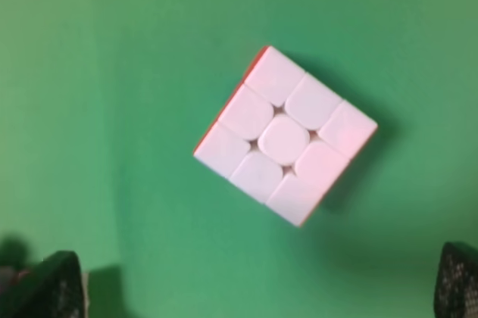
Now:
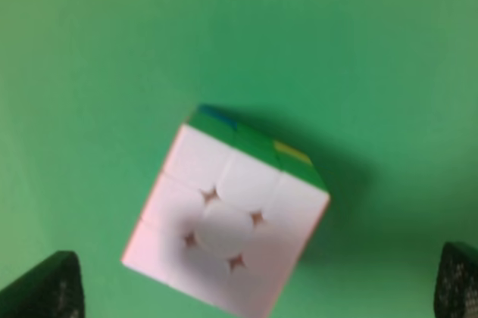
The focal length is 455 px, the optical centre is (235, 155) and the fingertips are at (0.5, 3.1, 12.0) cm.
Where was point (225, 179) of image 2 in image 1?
[294, 96]
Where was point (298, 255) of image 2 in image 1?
[338, 174]
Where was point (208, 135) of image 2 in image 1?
[288, 58]
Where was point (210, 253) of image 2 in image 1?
[269, 156]
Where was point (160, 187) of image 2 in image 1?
[239, 95]
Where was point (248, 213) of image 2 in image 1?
[306, 129]
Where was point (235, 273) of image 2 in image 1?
[285, 179]
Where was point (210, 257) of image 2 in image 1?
[268, 162]
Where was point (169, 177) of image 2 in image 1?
[248, 88]
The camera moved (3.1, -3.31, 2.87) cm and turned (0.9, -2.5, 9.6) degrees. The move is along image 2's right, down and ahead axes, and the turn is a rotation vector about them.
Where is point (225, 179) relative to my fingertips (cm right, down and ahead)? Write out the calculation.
In image 1: (294, 96)
Lens distortion: small
Corrected for the turn = (294, 96) rotated by (-0.9, 2.5, -9.6) degrees = (304, 92)
Shift in y = 92 - 179 = -87 px
Pixels from centre = 92 - 155 = -63 px
Depth = (focal length · move down - pixels from centre · move ahead) / shift = (455 · (-3.31) - (-63) · 2.87) / (-87) = (-1506.05 - (-180.81)) / (-87) = -1325.24 / (-87) = 15.2 cm
Right of the camera = (x - centre x) · depth / focal length = (225 - 235) · 15.2 / 455 = -0.3 cm
Down from the camera = (y - centre y) · depth / focal length = (179 - 155) · 15.2 / 455 = 0.8 cm
From the fingertips = (right, down, depth) - fingertips = (-0.3, 0.8, 15.2) - (0.5, 3.1, 12.0) = (-0.8, -2.3, 3.2) cm
Between the fingers? no
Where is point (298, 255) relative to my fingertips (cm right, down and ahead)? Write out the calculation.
In image 1: (338, 174)
Lens distortion: small
Corrected for the turn = (338, 174) rotated by (-0.9, 2.5, -9.6) degrees = (361, 162)
Shift in y = 162 - 255 = -93 px
Pixels from centre = 162 - 155 = 7 px
Depth = (focal length · move down - pixels from centre · move ahead) / shift = (455 · (-3.31) - 7 · 2.87) / (-93) = (-1506.05 - 20.09) / (-93) = -1526.14 / (-93) = 16.4 cm
Right of the camera = (x - centre x) · depth / focal length = (298 - 235) · 16.4 / 455 = 2.3 cm
Down from the camera = (y - centre y) · depth / focal length = (255 - 155) · 16.4 / 455 = 3.6 cm
From the fingertips = (right, down, depth) - fingertips = (2.3, 3.6, 16.4) - (0.5, 3.1, 12.0) = (1.8, 0.5, 4.4) cm
Between the fingers? no
